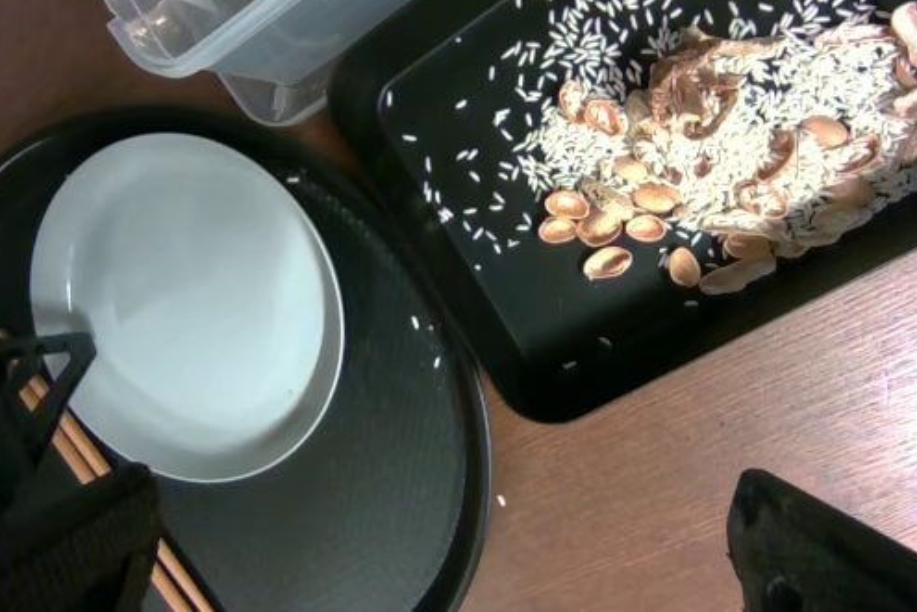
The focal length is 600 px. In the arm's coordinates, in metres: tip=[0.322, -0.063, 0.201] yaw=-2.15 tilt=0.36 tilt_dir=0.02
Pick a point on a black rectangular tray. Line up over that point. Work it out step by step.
Black rectangular tray: pixel (540, 318)
Spot straight below the gripper: (531, 293)
Offset right in the image ≈ 0.005 m
Offset up in the image ≈ -0.012 m
Image right, in the arm's axes = (cos(yaw), sin(yaw)) = (cos(-2.15), sin(-2.15)) = (-0.547, -0.837)
Image up, in the arm's axes = (-sin(yaw), cos(yaw)) = (0.837, -0.547)
Move = offset right · image right + offset up · image up = 0.005 · (-0.547, -0.837) + (-0.012) · (0.837, -0.547) = (-0.013, 0.002) m
Target = tip + move = (0.322, -0.063) + (-0.013, 0.002) = (0.309, -0.061) m
Length of the move = √((-0.013)² + 0.002²) = 0.013 m
Lined up to begin with (within 0.02 m)? 0.013 < 0.02, so yes
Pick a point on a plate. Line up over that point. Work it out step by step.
Plate: pixel (180, 262)
Spot straight below the gripper: (531, 293)
Offset right in the image ≈ -0.192 m
Offset up in the image ≈ 0.011 m
Image right, in the arm's axes = (cos(yaw), sin(yaw)) = (cos(-2.15), sin(-2.15)) = (-0.547, -0.837)
Image up, in the arm's axes = (-sin(yaw), cos(yaw)) = (0.837, -0.547)
Move = offset right · image right + offset up · image up = -0.192 · (-0.547, -0.837) + 0.011 · (0.837, -0.547) = (0.114, 0.155) m
Target = tip + move = (0.322, -0.063) + (0.114, 0.155) = (0.436, 0.092) m
Length of the move = √(0.114² + 0.155²) = 0.192 m
Lined up to begin with (within 0.02 m)? 0.192 ≥ 0.02, so no
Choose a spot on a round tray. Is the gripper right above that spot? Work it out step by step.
Round tray: pixel (341, 535)
Spot straight below the gripper: (531, 293)
Offset right in the image ≈ -0.102 m
Offset up in the image ≈ -0.142 m
Image right, in the arm's axes = (cos(yaw), sin(yaw)) = (cos(-2.15), sin(-2.15)) = (-0.547, -0.837)
Image up, in the arm's axes = (-sin(yaw), cos(yaw)) = (0.837, -0.547)
Move = offset right · image right + offset up · image up = -0.102 · (-0.547, -0.837) + (-0.142) · (0.837, -0.547) = (-0.063, 0.163) m
Target = tip + move = (0.322, -0.063) + (-0.063, 0.163) = (0.259, 0.100) m
Length of the move = √((-0.063)² + 0.163²) = 0.175 m
Lined up (within 0.02 m)? 0.175 ≥ 0.02, so no
